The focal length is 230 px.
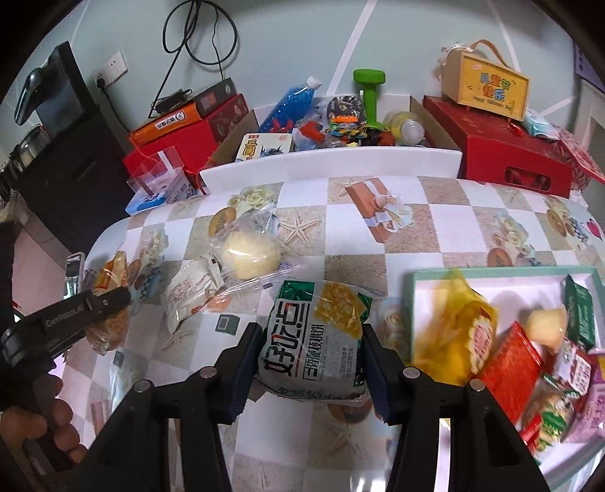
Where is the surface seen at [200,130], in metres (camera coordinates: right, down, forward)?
(-0.215, -0.277, 0.377)

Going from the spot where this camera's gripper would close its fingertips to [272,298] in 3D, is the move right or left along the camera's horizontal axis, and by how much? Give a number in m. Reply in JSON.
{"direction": "left", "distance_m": 0.035}

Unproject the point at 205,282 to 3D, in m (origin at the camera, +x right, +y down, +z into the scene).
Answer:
(-0.108, 0.016, 0.233)

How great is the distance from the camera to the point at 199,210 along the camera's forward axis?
1.006ft

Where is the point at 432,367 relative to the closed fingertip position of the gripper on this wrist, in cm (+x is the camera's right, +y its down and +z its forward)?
(8.3, 3.1, 0.0)

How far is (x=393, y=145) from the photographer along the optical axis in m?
0.364

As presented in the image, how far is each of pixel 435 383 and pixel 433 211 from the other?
22.7cm

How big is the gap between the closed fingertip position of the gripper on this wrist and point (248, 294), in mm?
119

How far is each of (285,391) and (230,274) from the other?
0.583 ft

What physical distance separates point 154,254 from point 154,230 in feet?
0.165

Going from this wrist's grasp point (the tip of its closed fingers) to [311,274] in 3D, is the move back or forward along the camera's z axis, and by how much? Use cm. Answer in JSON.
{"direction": "forward", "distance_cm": 10.1}

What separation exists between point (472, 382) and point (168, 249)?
35.0 centimetres

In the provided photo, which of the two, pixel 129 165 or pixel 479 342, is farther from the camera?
pixel 129 165

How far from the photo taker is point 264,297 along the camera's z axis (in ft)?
0.742

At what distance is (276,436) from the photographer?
0.151 m

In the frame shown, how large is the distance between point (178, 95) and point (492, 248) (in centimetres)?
64.5

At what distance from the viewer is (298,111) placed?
0.444 m

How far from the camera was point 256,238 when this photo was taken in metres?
0.208

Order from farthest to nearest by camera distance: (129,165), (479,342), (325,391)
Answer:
(129,165) > (479,342) > (325,391)

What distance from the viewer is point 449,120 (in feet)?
1.038

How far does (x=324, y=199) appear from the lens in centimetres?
27.3

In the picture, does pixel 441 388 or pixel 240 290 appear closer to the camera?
pixel 441 388

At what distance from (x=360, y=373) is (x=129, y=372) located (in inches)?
10.68

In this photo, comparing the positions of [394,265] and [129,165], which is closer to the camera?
[394,265]

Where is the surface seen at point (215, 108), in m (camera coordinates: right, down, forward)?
(-0.203, -0.353, 0.399)

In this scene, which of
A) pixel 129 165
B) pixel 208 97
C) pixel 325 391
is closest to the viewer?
pixel 325 391

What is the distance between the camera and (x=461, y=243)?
21.2cm
